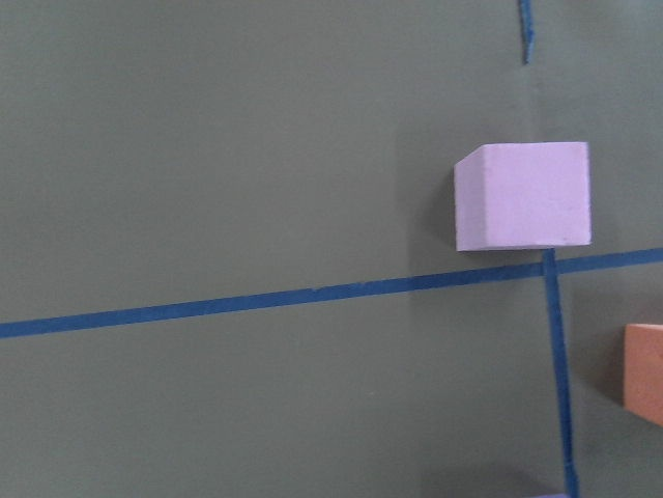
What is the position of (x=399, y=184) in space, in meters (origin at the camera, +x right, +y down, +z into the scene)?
(0.047, -0.047, 0.337)

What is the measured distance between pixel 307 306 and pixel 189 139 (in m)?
0.141

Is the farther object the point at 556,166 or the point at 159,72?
the point at 159,72

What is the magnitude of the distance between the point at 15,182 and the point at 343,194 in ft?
0.735

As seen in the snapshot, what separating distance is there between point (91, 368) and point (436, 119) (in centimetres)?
29.3

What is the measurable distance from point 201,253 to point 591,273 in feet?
0.895

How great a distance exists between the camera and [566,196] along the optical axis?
280 millimetres

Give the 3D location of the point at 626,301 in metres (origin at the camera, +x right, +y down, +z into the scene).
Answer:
(0.208, 0.036, 0.339)

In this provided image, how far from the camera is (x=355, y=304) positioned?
333mm

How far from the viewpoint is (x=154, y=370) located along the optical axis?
12.88 inches

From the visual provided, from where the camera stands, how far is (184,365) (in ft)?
1.075

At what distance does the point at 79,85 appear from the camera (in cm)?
33.0

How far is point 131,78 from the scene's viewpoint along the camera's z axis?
33.2 cm

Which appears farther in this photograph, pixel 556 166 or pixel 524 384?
pixel 524 384

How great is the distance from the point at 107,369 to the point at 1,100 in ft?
0.649

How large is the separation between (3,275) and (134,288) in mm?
88

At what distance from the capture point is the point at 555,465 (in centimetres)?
33.2

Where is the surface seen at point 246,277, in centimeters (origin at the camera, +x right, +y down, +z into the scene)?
(-5.9, 1.8, 33.1)

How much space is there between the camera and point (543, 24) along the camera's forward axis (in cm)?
34.5

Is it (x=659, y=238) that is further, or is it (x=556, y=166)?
(x=659, y=238)

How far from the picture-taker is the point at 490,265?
1.104 ft
